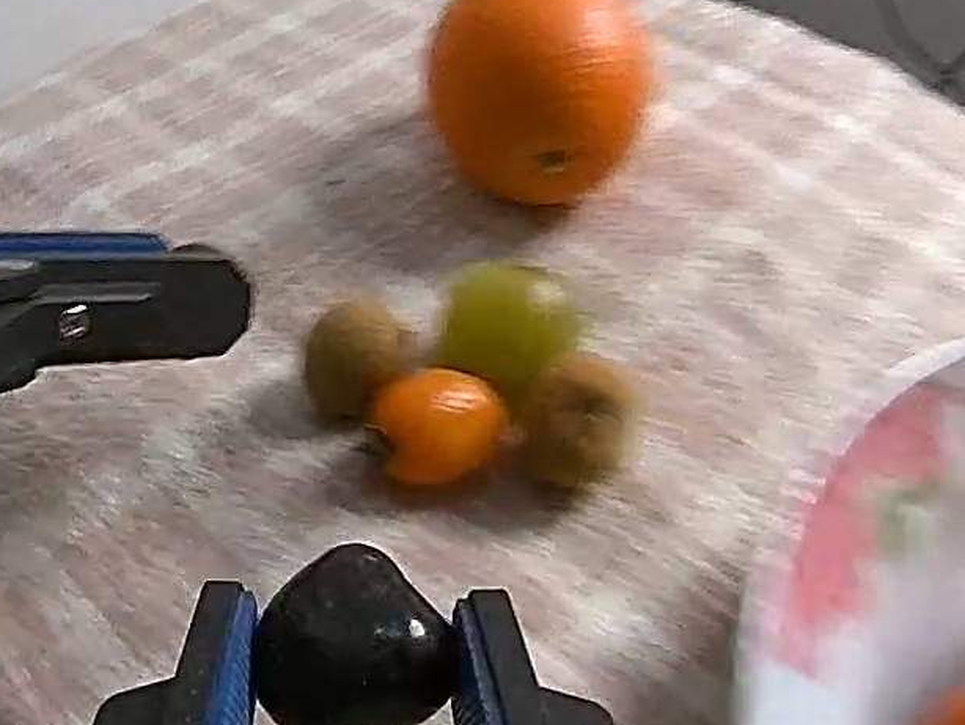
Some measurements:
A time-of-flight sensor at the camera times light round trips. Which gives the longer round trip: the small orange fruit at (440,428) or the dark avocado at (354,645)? the small orange fruit
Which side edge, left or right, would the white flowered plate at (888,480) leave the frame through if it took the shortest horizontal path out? right
